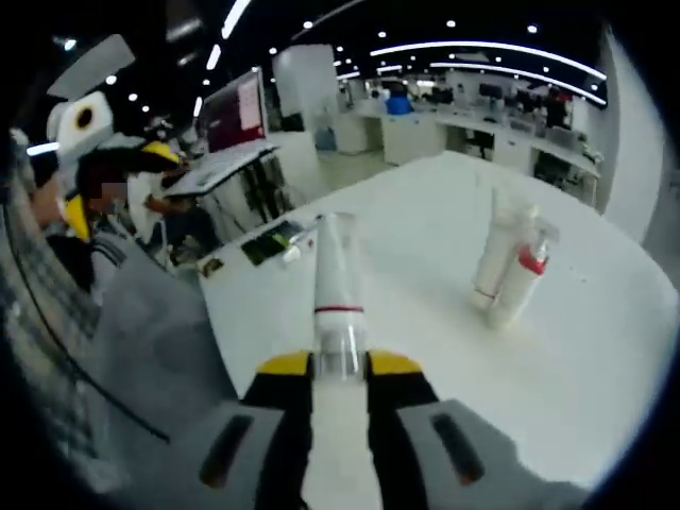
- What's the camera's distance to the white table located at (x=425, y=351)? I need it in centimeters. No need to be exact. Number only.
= 25
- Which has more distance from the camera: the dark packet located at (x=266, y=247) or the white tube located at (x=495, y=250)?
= dark packet
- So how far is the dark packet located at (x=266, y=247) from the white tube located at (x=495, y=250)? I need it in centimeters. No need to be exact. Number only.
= 44
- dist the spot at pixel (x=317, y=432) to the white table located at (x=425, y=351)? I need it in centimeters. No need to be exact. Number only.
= 17
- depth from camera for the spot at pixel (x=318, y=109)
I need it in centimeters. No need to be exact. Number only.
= 384
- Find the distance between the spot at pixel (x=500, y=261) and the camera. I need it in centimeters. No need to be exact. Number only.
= 22
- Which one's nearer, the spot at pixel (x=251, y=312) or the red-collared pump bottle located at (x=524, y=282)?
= red-collared pump bottle located at (x=524, y=282)
